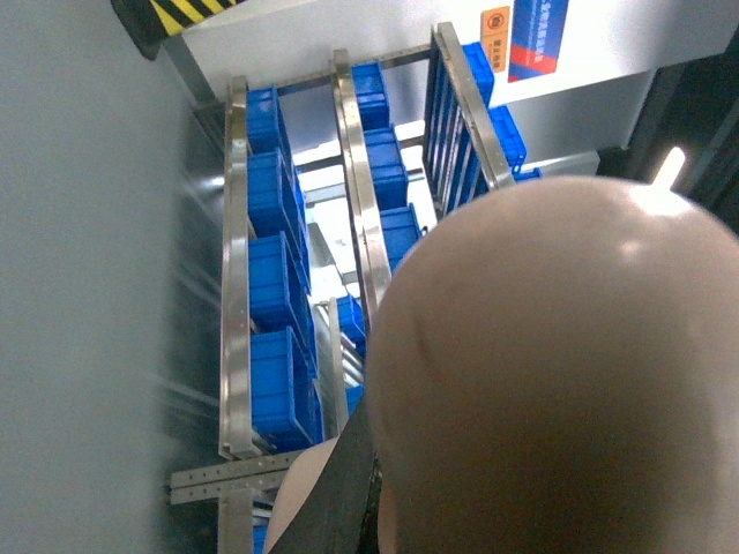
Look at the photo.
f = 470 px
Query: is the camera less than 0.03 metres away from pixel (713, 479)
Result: no
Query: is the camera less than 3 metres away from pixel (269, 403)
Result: yes
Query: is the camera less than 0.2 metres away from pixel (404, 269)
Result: yes
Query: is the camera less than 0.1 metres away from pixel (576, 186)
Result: yes
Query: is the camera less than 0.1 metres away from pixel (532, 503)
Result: yes
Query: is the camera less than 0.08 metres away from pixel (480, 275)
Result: yes
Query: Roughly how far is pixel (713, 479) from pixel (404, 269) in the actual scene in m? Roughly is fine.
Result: 0.05 metres
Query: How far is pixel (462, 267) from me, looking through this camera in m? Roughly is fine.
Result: 0.06 metres
